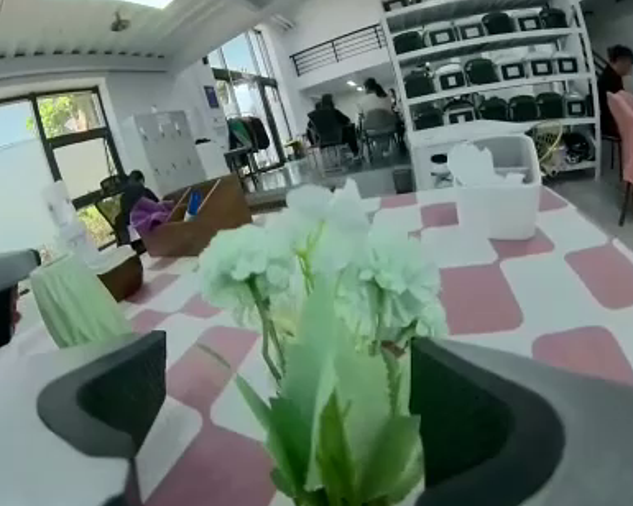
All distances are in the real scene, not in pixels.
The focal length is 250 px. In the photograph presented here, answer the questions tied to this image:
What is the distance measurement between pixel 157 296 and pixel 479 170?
0.438 meters

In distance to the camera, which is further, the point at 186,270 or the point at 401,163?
the point at 401,163

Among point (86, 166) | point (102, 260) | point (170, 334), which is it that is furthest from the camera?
point (86, 166)

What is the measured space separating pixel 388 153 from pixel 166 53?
384.5cm

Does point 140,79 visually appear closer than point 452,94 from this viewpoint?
No

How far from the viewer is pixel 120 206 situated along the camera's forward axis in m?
1.917

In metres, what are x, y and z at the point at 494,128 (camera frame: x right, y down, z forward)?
(0.987, -0.632, 1.111)

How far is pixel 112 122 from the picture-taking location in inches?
92.75

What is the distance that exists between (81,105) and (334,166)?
393.2 cm

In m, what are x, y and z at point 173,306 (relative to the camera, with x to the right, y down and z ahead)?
(-0.177, 0.072, 0.282)

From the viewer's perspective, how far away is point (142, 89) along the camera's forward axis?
8.386 ft

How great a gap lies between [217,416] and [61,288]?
13.2 cm

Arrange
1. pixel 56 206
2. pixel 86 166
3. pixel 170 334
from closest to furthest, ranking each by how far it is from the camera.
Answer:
pixel 170 334, pixel 56 206, pixel 86 166

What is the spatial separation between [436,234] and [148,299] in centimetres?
39.3

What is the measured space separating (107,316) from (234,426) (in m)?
0.113

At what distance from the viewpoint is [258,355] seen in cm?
19.1

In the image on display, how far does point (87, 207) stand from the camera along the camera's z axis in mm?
2362

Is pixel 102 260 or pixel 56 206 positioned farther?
pixel 56 206

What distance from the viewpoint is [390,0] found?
1610mm

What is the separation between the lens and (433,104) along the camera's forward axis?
2.088m

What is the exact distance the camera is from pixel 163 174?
2656mm

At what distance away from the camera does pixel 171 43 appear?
7.930ft

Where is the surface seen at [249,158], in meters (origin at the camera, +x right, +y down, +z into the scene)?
(-1.327, -1.871, 4.547)
